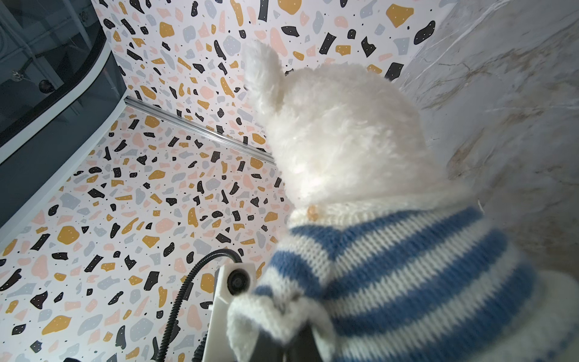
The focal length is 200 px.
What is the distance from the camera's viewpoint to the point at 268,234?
838mm

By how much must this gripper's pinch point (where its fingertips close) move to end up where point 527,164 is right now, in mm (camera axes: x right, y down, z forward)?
(226, -63, 95)

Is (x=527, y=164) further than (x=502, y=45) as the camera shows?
No

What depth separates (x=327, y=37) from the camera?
1.752 ft

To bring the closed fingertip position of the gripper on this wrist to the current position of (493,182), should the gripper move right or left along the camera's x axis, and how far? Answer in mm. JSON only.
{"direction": "right", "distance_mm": 218}

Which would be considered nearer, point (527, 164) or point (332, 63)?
point (527, 164)

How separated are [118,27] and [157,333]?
0.94 metres

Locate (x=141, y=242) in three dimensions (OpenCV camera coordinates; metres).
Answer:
(-0.517, 0.217, 0.734)

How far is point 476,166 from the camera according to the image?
0.23 m

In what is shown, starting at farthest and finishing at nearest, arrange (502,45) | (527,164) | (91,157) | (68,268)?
(91,157)
(68,268)
(502,45)
(527,164)

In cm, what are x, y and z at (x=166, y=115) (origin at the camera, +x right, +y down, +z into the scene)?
(-55.1, -27.3, 94.3)

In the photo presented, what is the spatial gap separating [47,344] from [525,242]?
3.387 ft

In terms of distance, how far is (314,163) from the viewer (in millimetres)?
112

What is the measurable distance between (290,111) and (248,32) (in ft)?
1.92

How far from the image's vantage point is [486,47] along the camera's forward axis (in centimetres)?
28.1

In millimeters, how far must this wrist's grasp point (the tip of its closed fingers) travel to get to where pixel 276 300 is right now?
22

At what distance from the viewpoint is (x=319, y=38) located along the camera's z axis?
21.30 inches

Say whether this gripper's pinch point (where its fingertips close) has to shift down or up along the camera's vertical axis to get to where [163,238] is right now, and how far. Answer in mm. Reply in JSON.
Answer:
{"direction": "down", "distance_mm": 158}

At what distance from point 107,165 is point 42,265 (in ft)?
1.18

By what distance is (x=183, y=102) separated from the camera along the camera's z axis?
0.86 meters

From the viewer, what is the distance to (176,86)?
80.9 centimetres

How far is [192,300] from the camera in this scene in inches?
27.15

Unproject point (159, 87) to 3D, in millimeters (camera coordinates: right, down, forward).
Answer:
(-518, -350, 838)

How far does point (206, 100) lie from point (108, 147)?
45.8 cm

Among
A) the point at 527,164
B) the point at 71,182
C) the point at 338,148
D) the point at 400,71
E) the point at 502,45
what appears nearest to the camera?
the point at 338,148

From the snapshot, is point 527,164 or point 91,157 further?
point 91,157

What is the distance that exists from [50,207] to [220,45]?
0.80 m
